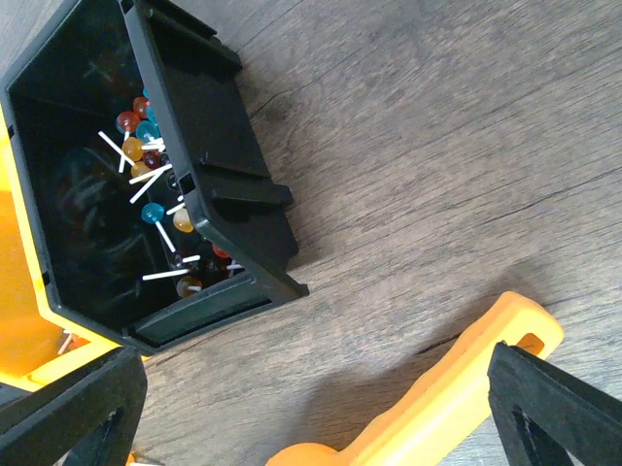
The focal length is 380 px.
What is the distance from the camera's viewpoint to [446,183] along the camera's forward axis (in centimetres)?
17.8

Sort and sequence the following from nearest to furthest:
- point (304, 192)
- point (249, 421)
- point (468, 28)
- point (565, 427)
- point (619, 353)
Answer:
point (565, 427)
point (619, 353)
point (468, 28)
point (304, 192)
point (249, 421)

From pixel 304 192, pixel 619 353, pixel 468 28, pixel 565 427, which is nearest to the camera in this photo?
pixel 565 427

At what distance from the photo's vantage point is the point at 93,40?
0.674ft

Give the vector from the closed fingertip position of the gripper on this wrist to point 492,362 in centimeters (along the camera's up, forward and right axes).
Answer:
(0.2, -0.1, 4.4)

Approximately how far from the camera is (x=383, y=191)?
0.633 feet

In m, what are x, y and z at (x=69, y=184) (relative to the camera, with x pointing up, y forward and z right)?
(0.029, 0.226, -0.144)

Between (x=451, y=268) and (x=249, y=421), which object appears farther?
(x=249, y=421)

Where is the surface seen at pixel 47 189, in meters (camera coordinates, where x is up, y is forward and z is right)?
(0.025, 0.213, -0.149)

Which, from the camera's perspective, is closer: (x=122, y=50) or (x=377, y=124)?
(x=377, y=124)

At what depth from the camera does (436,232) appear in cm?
18.1

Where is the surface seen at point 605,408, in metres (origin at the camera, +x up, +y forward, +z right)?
(-0.029, 0.063, 0.050)

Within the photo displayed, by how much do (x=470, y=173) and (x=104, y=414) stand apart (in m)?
0.164

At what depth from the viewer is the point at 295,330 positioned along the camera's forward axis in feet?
0.718

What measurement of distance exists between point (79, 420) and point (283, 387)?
0.166 metres

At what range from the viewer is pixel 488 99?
169mm

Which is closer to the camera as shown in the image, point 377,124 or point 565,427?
point 565,427

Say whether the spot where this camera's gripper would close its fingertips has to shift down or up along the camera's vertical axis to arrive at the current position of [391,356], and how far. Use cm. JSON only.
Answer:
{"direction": "down", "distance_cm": 2.9}

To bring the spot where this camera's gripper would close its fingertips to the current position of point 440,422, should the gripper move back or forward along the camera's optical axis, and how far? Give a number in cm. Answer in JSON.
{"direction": "forward", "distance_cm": 4.9}

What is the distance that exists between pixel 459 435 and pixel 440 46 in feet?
0.560

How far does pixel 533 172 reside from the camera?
0.161m

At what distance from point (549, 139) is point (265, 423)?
8.43 inches

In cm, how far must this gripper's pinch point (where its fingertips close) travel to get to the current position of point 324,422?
13.6

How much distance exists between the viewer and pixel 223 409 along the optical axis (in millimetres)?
246

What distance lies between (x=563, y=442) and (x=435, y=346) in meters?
0.116

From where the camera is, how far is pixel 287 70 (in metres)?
0.219

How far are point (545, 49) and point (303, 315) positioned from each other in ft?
0.563
